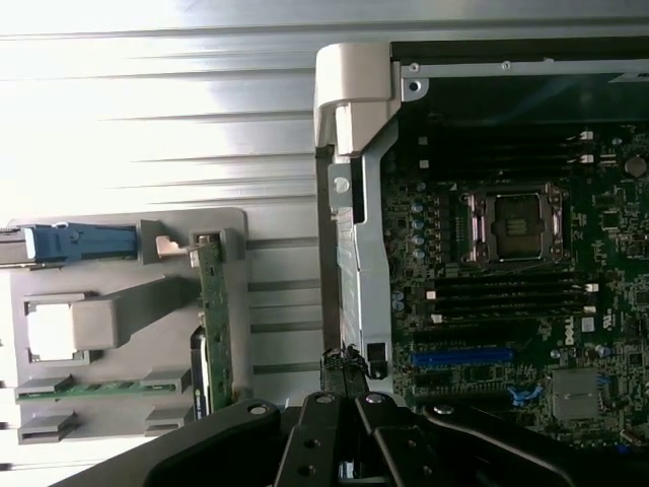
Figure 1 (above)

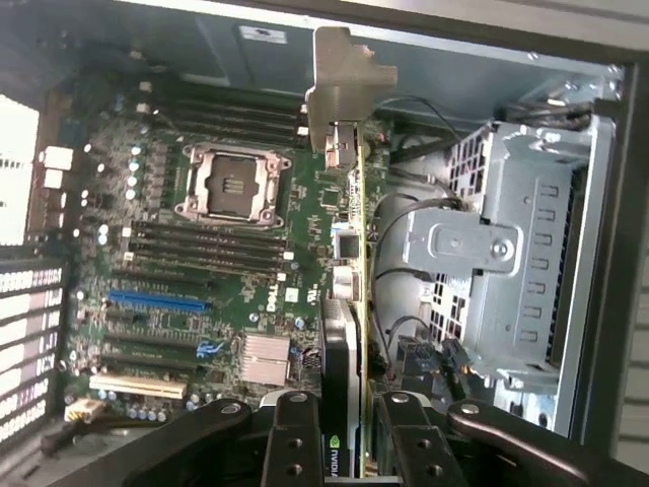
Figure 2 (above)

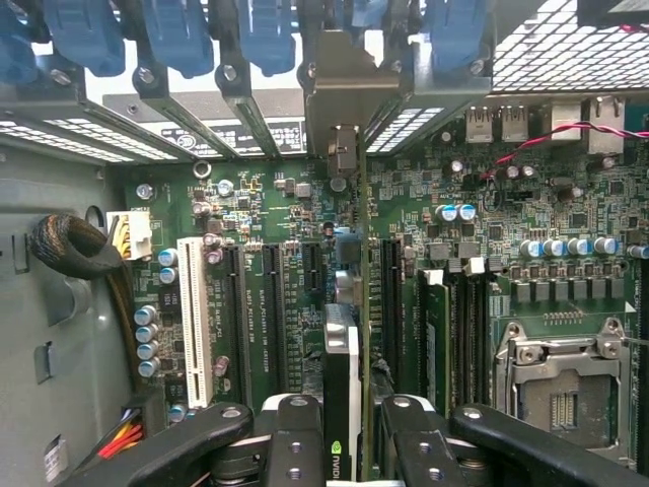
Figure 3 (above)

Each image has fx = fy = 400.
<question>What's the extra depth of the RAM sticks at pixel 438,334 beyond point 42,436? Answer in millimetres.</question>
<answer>Approximately 46 millimeters.</answer>
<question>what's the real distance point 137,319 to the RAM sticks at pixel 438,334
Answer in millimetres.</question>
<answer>Approximately 152 millimeters.</answer>
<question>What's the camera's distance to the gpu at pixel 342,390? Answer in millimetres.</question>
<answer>Approximately 132 millimeters.</answer>
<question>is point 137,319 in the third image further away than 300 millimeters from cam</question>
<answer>No.</answer>
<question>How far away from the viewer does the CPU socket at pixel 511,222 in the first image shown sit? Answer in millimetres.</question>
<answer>Approximately 362 millimeters.</answer>
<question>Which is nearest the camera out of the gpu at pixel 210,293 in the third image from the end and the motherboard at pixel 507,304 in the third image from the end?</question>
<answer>The gpu.</answer>
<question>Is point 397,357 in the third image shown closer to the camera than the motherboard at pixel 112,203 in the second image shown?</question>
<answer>Yes.</answer>
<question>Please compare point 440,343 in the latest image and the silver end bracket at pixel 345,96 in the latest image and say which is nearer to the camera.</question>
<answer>The silver end bracket at pixel 345,96 in the latest image.</answer>
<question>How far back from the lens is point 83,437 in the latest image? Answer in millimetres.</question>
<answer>Approximately 172 millimeters.</answer>
